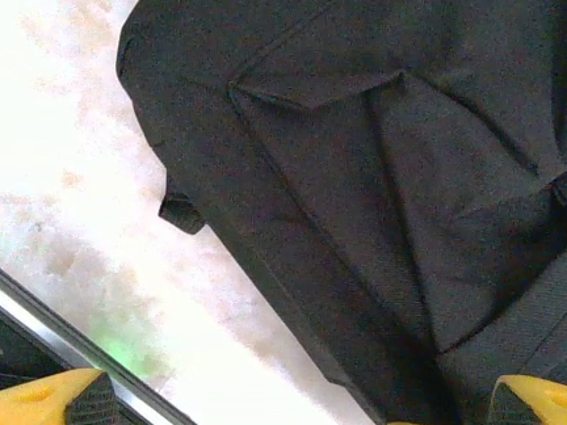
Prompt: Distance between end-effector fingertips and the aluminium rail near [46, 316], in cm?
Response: 24.8

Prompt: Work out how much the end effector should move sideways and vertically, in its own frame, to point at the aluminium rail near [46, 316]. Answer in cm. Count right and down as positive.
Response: -14.6, 11.1

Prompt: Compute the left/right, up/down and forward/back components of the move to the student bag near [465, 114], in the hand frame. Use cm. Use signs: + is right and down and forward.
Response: 6.6, -1.5, 13.6

